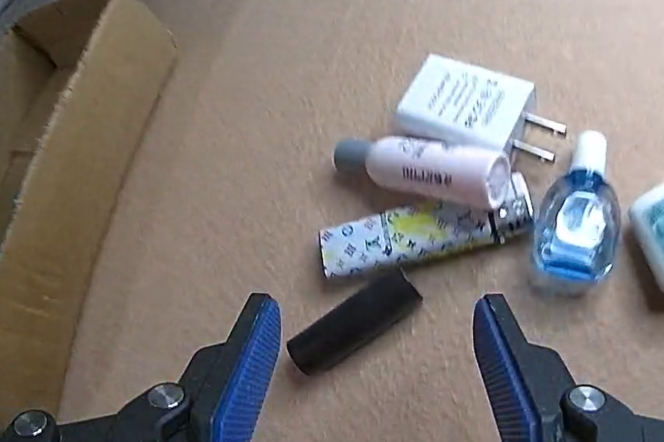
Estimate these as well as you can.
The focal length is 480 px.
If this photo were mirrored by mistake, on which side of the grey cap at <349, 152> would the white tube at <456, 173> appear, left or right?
Left.

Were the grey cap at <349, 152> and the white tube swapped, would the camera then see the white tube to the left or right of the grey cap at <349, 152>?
Left.

